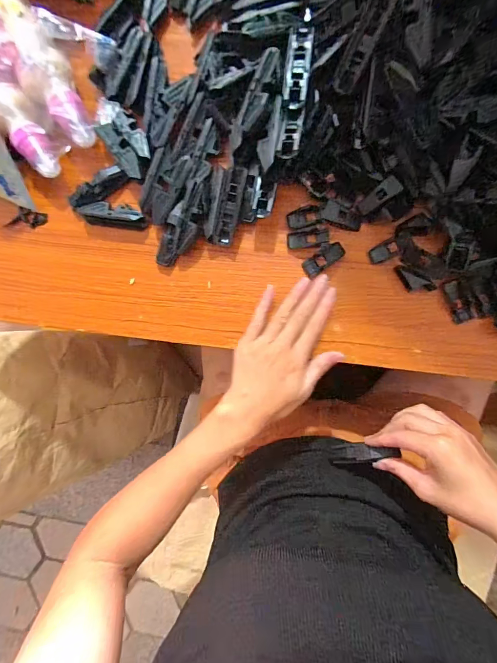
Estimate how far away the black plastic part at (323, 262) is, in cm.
34.7
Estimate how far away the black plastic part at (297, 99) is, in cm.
29.9
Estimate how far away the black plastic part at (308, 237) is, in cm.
34.6
